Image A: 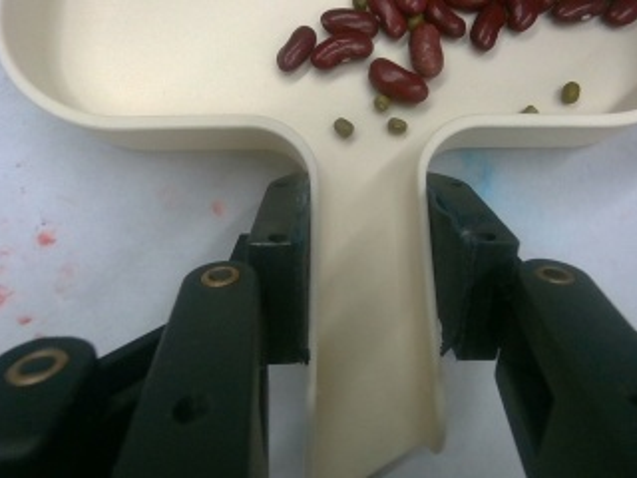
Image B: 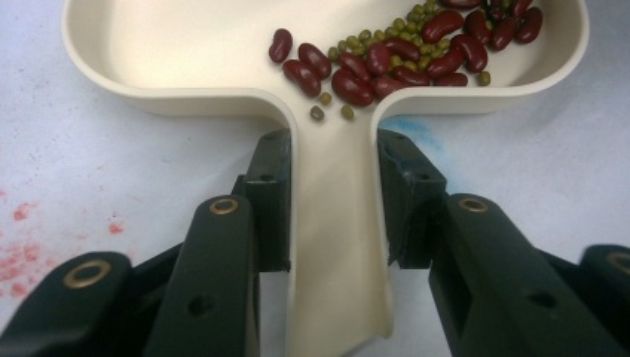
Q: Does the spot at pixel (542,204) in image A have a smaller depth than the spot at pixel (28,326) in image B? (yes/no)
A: no
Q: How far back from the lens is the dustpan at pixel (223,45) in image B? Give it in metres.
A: approx. 0.120 m
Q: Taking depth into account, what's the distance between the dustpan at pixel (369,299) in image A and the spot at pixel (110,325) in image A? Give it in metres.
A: approx. 0.066 m
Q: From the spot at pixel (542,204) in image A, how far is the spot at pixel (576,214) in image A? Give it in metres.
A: approx. 0.009 m
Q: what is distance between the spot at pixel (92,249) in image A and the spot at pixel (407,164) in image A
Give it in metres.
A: approx. 0.085 m
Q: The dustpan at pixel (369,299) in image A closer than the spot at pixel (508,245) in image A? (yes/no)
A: no
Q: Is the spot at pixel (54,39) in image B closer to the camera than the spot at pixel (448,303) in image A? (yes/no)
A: no
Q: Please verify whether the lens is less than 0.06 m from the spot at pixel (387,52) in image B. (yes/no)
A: no
